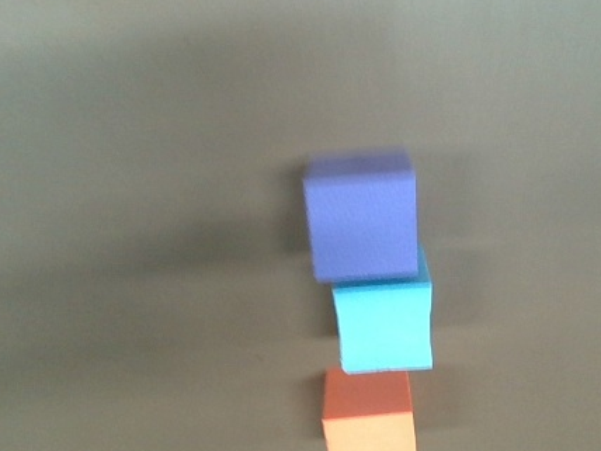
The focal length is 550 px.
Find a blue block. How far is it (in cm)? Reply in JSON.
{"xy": [360, 193], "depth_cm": 29.6}
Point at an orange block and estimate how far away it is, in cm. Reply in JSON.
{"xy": [367, 417], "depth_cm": 37.3}
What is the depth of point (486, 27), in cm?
30.9
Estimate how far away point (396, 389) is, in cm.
39.2
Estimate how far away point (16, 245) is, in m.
0.383
